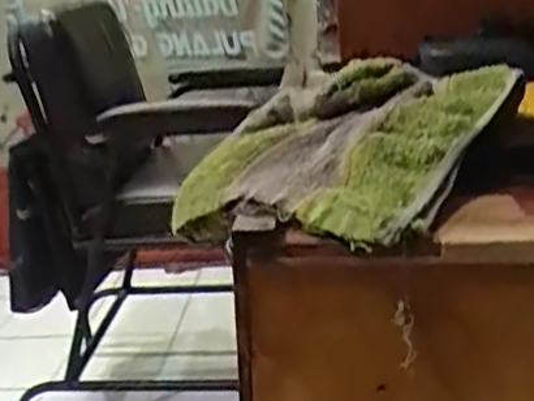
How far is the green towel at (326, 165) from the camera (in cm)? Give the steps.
Edge pixels: (172, 231), (522, 73)
True size: about 24.4 cm
Size in the image = sqrt((522 - 172)^2 + (231 - 73)^2) = 384 px
Focal length: about 760 px
Depth = focal length * true size / size in the image = 760 * 24.4 / 384 = 48.3 cm
